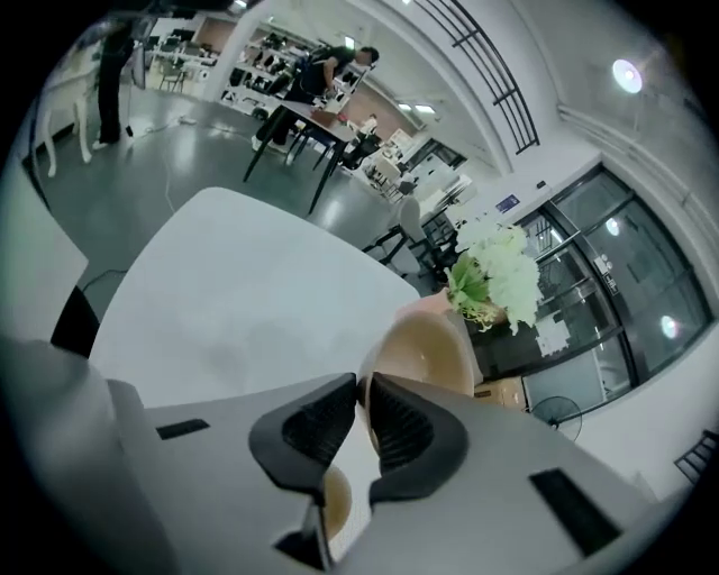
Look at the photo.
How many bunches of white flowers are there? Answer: One
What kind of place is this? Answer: An indoor office or workshop
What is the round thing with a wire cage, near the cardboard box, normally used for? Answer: Blowing air to cool people
Is the white table near x=236, y=302 less than 40cm away from where the picture was taken? Write 1 for yes and 0 for no. Answer: 1
Not the pixel distance, the real one: how far is the point at x=217, y=332 from the white table near x=236, y=302? Report lengths in centimetres. Answer: 5.1cm
